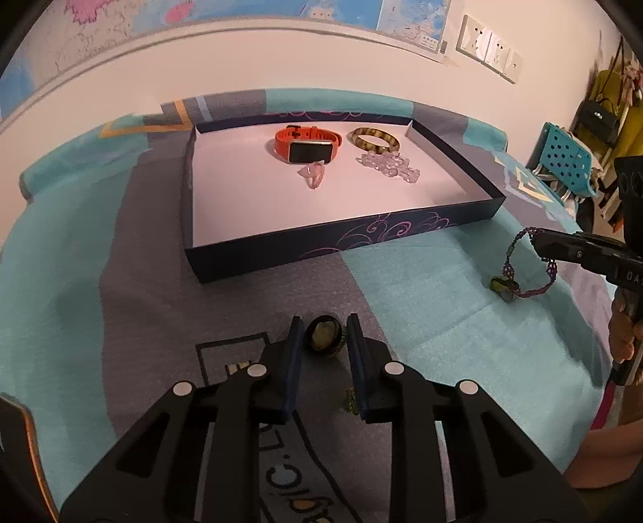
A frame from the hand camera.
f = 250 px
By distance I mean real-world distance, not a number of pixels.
Distance (the point at 403,275, the point at 265,151): 18.1 cm
the point at 524,173/the point at 265,151 farther from lens: The point at 524,173
sensor-to-point at 403,275 distance: 16.4 cm
proximity winner the point at 264,155 vs the point at 141,334: The point at 141,334
the point at 320,226 distance to camera: 13.8 cm
